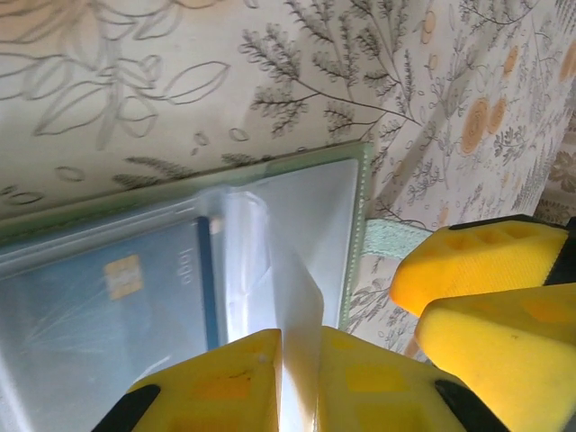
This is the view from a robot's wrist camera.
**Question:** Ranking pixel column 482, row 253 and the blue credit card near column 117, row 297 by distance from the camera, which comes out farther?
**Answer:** Pixel column 482, row 253

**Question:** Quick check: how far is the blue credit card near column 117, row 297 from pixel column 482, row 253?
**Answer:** 0.116m

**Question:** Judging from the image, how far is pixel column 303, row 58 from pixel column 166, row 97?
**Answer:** 0.050m

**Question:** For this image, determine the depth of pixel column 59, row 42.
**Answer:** 0.071m

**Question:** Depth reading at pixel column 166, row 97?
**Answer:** 0.090m

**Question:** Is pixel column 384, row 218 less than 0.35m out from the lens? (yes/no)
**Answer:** Yes

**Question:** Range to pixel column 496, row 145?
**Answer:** 0.290m

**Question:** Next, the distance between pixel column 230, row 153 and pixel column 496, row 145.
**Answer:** 0.265m

